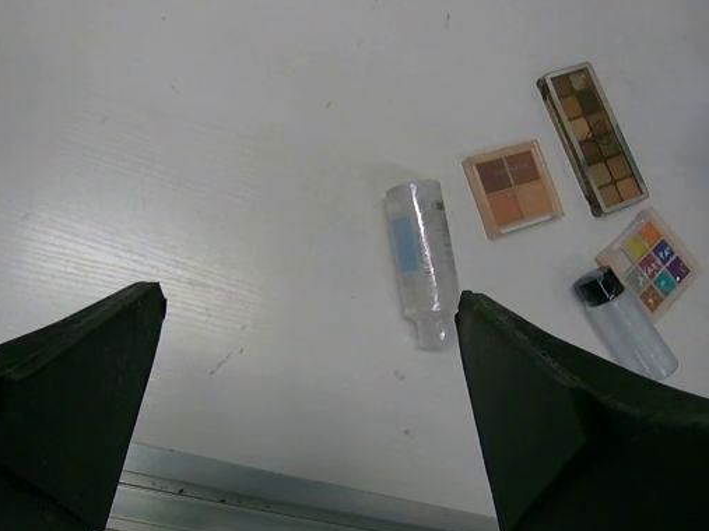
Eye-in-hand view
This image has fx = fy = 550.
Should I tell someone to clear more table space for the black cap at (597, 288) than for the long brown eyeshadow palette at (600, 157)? No.
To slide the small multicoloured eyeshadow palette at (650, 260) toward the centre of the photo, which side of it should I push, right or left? Right.
